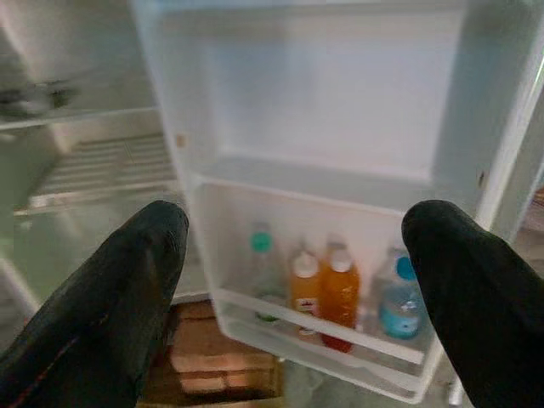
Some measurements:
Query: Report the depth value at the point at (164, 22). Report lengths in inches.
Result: 13.5 inches
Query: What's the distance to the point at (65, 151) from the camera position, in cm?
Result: 87.7 centimetres
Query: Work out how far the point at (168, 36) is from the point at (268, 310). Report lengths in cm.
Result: 40.5 centimetres
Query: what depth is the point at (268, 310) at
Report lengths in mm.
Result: 540 millimetres
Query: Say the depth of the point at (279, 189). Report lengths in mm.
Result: 391 millimetres
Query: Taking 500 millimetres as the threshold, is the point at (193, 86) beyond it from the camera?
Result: no
